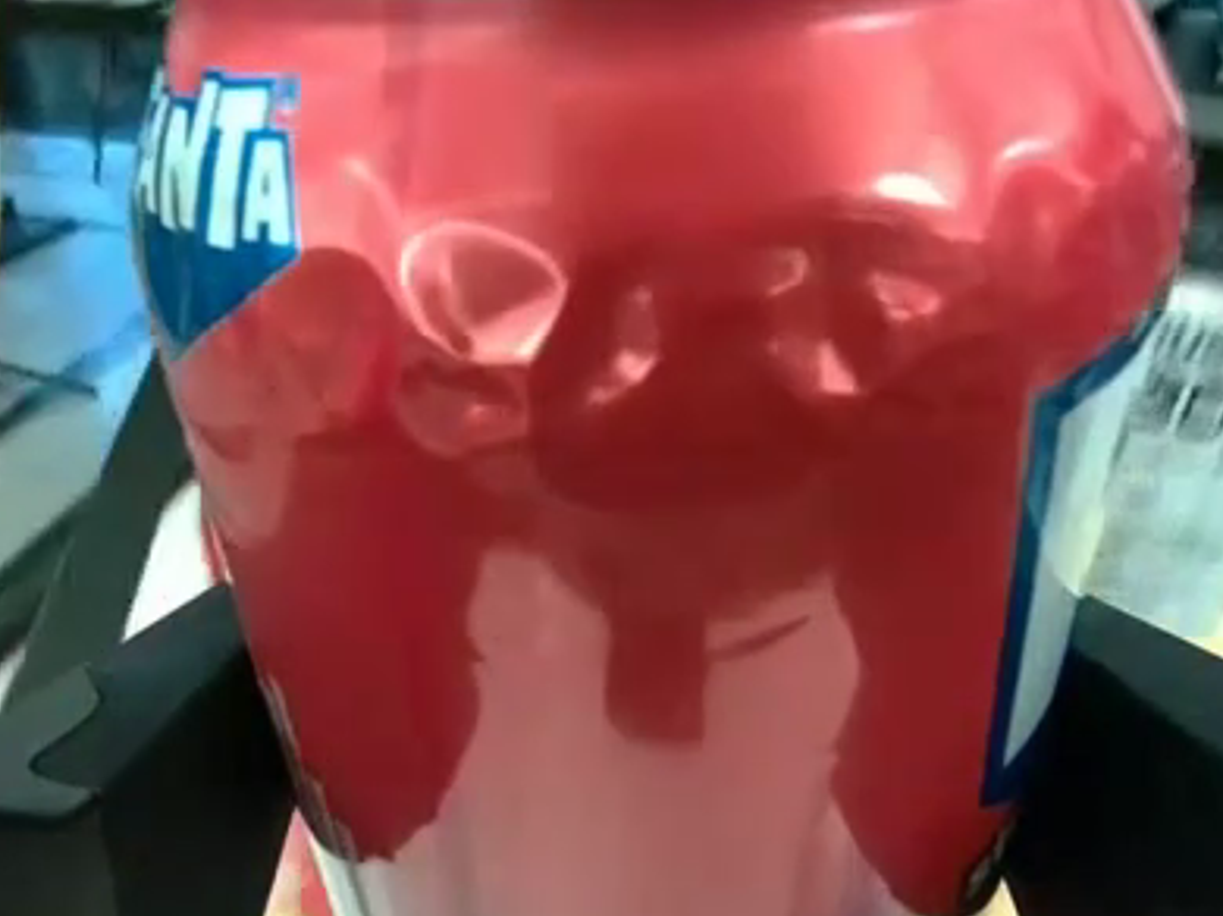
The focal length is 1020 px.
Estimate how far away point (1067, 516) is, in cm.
6.0
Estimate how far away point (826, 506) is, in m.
0.053
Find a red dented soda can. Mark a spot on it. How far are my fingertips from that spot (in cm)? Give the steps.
Where the fingertips would meet: at (605, 587), depth ≈ 11.0 cm
Red dented soda can: at (660, 368), depth ≈ 5.0 cm
Ahead = object depth - fingertip depth = 5.0 - 11.0 = -6.0 cm
Right of the fingertips ≈ -0.3 cm
Down from the fingertips ≈ -2.1 cm
Straight-line distance = √(ahead² + right² + down²) = √((-6.0)² + (-0.3)² + (-2.1)²) = 6.4 cm
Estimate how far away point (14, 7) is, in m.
2.013
